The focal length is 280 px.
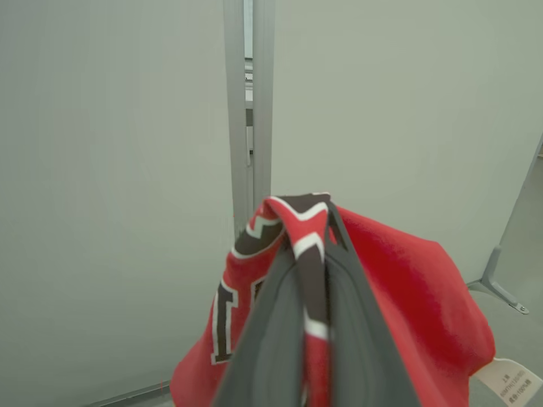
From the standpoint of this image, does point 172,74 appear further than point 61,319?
No

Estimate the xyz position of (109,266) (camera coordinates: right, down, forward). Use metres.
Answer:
(-0.310, 0.121, 0.573)

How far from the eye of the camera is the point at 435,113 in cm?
65.5

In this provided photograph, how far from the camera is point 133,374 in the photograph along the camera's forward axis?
703mm

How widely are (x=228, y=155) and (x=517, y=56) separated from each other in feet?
2.742

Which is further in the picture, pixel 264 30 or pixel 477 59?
pixel 477 59

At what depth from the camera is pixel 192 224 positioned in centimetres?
58.6

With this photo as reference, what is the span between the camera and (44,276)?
0.544m

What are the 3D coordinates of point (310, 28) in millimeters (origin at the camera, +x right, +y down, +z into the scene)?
(71, -325, 493)

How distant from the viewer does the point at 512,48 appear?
641mm

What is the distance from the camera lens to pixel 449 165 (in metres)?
0.747

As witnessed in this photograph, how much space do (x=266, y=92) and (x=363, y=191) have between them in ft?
1.146

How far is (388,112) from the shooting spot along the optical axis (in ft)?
2.010

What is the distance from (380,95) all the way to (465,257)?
0.766 m

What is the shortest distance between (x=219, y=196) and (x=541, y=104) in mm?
1047

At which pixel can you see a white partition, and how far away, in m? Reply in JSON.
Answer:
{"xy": [86, 169], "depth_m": 0.487}

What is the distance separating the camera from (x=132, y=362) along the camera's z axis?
68.9cm

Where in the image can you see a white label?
(508, 381)

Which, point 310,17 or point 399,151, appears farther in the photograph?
point 399,151
